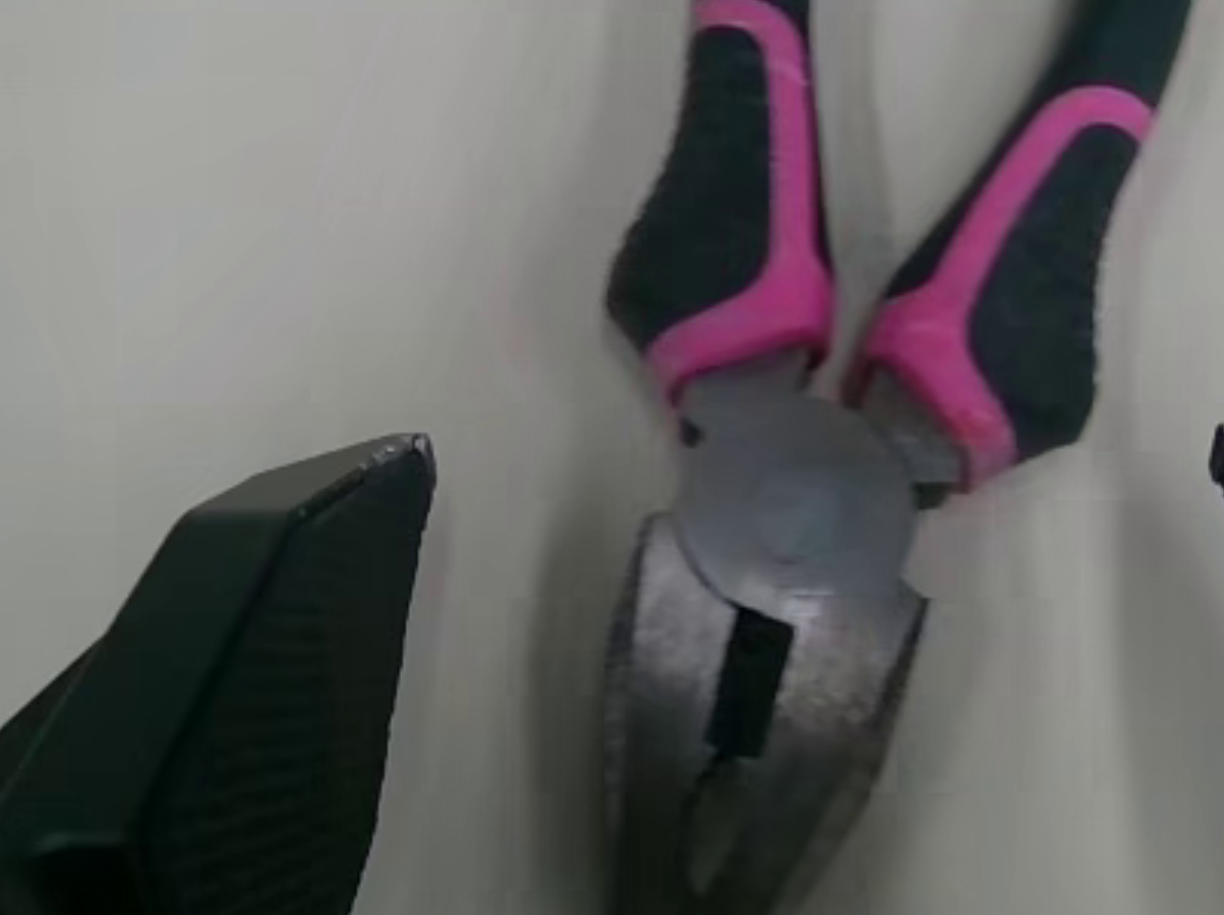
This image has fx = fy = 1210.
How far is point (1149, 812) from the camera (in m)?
0.109
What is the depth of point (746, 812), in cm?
9.5
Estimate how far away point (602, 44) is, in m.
0.142
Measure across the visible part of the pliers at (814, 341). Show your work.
Actual size: about 4.7 cm
Opposite edges: (609, 291), (1090, 408)
Apparent size = sqrt((1090 - 609)^2 + (408 - 291)^2) = 495 px
